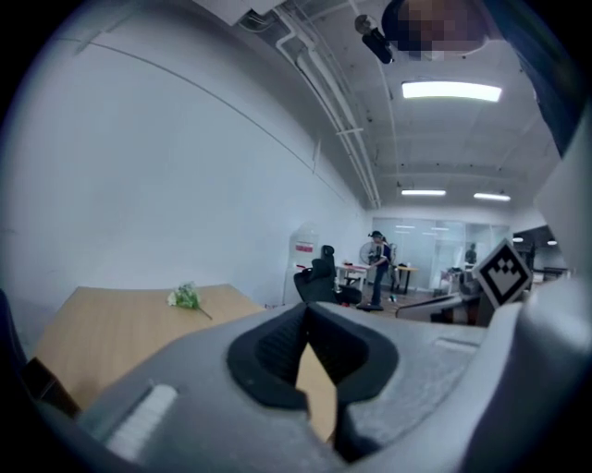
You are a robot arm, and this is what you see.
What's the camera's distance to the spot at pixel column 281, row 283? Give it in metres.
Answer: 1.52 m.
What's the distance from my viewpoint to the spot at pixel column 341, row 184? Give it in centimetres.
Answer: 278 cm.
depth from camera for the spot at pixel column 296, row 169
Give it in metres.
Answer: 1.60 m.
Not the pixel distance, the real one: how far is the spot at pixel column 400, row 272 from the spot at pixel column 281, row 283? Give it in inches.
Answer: 166 in.
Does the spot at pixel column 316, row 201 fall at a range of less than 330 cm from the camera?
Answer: Yes.
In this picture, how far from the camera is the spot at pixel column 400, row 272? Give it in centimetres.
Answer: 389 cm.
